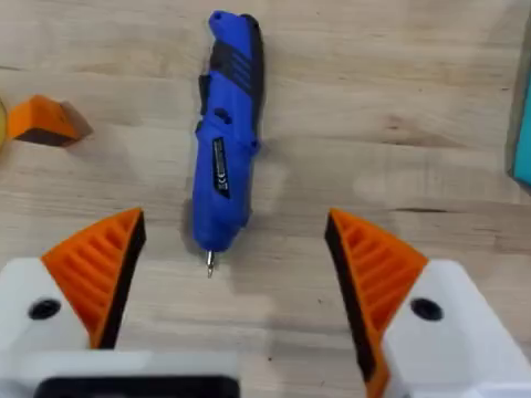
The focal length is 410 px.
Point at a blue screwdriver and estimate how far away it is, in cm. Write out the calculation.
Location: (232, 81)
Edges: (198, 143), (258, 146)
Size in the image = sqrt((258 - 198)**2 + (146 - 143)**2) = 60 px
Real size ~ 5.1 cm
Distance from the camera = focal length * real size / size in the image = 410 * 5.1 / 60 = 34.9 cm
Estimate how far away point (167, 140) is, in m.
0.38
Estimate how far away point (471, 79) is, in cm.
36.6
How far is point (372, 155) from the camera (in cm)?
37.1
